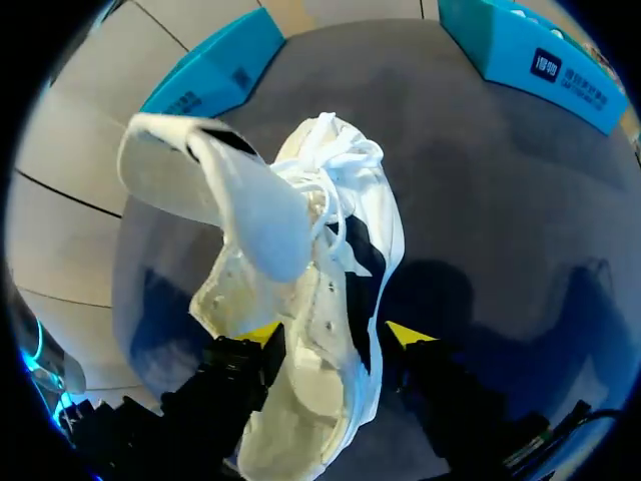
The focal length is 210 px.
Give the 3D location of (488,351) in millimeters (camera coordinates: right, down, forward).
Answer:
(136, 93, 133)

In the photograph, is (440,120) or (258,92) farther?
(258,92)

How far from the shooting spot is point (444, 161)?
0.178m

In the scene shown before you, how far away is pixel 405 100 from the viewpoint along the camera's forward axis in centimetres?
20.5

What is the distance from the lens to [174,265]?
268 mm

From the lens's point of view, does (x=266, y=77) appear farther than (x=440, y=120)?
Yes

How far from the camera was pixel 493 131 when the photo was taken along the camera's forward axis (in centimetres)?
16.5

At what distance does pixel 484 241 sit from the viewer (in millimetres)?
154

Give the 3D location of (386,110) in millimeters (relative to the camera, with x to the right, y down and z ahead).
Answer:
(61, -162, 209)

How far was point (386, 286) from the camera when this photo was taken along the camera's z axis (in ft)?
0.570

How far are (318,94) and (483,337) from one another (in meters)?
0.352

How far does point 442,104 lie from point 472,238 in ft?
0.557

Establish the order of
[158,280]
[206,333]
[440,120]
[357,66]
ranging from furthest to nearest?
[158,280] > [357,66] > [206,333] > [440,120]

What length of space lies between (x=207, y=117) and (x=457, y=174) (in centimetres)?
46.6

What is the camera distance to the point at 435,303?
158 mm

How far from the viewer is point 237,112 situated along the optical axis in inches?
11.76

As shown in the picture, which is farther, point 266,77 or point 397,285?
point 266,77

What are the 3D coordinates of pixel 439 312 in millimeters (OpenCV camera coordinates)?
(88, 55, 156)

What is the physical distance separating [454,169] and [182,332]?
407 mm

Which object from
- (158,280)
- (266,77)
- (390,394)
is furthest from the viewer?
(266,77)

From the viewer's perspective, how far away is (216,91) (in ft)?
0.851

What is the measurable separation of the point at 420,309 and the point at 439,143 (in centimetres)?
16.6

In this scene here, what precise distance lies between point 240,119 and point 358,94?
202 millimetres
